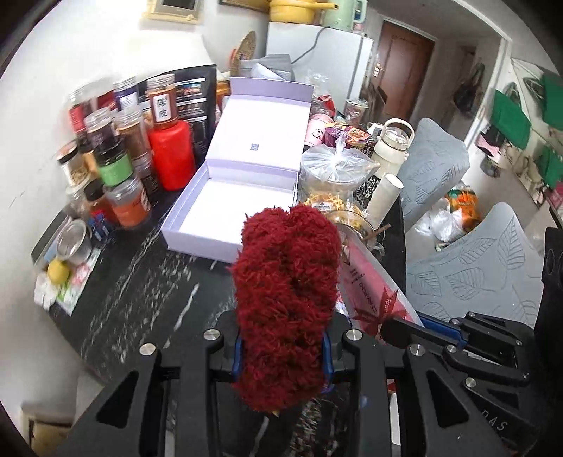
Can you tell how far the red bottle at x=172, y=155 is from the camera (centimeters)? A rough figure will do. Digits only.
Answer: 40
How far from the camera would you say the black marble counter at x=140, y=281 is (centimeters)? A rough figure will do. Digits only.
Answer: 32
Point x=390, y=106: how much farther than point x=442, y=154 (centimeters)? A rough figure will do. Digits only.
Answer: 236
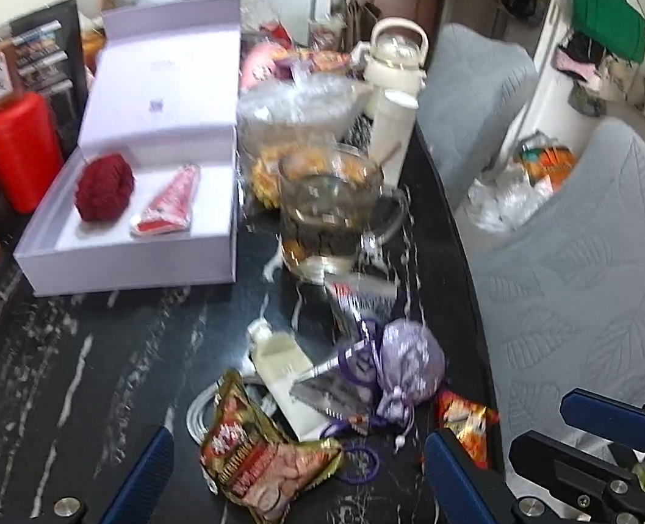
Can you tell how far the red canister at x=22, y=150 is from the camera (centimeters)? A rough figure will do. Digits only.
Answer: 35
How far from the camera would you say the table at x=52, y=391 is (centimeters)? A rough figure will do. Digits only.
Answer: 24
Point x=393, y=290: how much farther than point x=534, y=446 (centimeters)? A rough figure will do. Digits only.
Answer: 22
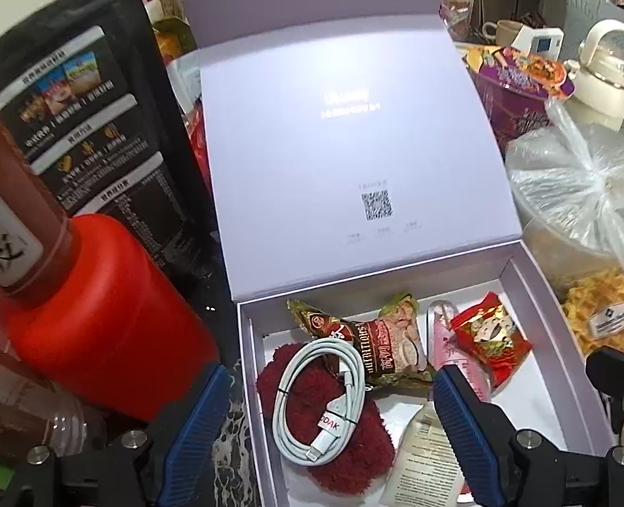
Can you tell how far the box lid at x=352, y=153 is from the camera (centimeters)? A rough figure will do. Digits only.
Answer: 25
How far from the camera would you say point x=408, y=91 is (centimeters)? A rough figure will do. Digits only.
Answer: 25
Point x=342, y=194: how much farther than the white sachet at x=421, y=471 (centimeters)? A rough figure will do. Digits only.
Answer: 6
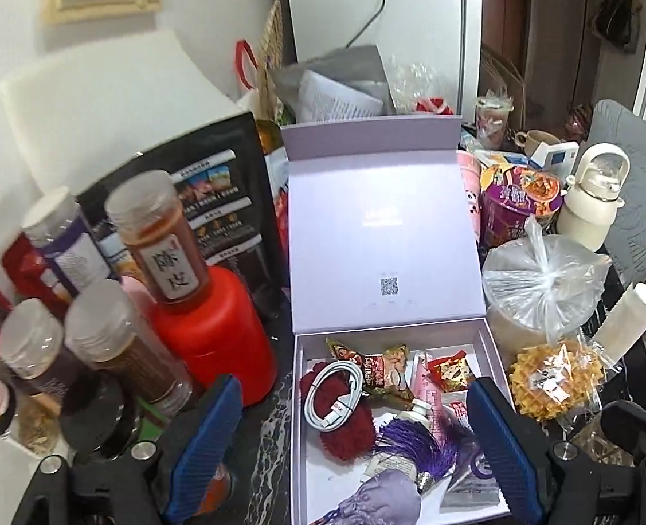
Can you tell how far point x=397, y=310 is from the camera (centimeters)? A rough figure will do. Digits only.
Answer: 38
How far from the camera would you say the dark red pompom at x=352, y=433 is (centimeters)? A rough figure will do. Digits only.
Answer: 31
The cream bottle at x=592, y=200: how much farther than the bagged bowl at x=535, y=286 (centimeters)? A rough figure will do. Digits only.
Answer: 8
